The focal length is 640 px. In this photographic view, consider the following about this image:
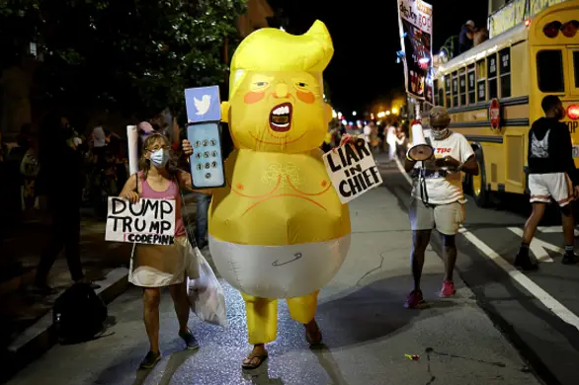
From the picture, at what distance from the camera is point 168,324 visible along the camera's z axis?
5.78 metres

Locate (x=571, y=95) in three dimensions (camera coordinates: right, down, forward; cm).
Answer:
(423, -146, 968)

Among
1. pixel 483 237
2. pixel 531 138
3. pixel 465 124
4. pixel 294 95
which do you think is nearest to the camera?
pixel 294 95

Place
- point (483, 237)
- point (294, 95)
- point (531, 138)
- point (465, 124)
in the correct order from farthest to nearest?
point (465, 124), point (483, 237), point (531, 138), point (294, 95)

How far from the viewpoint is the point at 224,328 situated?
17.9ft

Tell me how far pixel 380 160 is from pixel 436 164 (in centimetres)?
2346

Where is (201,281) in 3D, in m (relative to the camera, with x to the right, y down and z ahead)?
(-0.67, 0.68, 4.89)

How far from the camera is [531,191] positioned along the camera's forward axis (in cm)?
753

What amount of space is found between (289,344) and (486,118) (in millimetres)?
8378

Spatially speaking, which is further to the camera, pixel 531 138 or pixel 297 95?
pixel 531 138

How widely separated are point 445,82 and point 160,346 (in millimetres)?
12957

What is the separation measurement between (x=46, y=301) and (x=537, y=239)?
6.53m

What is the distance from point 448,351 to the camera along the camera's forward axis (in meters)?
4.87

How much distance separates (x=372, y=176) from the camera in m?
4.36

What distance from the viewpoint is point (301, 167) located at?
4278 millimetres

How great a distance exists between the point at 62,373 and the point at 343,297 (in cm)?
288

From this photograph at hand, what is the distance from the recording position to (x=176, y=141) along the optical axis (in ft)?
23.8

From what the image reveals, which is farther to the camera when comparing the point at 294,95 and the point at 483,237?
the point at 483,237

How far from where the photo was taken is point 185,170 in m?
5.34

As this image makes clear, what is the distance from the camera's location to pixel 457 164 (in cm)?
583

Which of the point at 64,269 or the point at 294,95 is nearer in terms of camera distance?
the point at 294,95

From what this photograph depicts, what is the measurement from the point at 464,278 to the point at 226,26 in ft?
23.6

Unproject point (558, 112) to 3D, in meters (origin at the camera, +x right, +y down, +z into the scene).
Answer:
(3.01, -0.90, 7.21)
